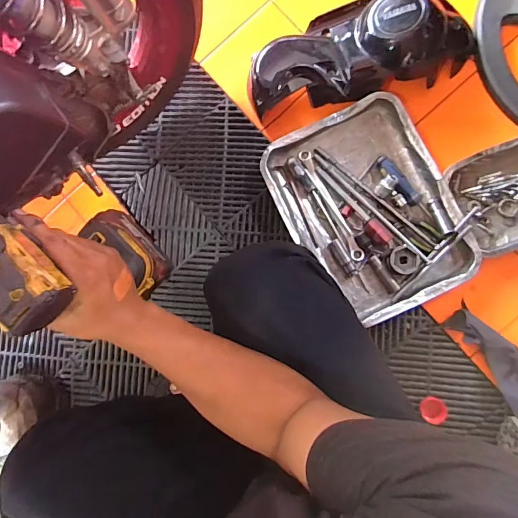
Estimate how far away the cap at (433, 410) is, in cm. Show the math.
Edges: (433, 396), (433, 425)
True size ≈ 5.3 cm
Size in the image = 425 − 396 = 29 px
Focal length ≈ 390 px
Distance from the camera = focal length × true size ÷ size in the image = 390 × 5.3 ÷ 29 = 71.3 cm
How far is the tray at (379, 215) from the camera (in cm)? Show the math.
Edges: (318, 121), (416, 307)
True size ≈ 40.4 cm
Size in the image = √((416 − 318)² + (307 − 121)²) = 210 px
Distance from the camera = focal length × true size ÷ size in the image = 390 × 40.4 ÷ 210 = 75.0 cm
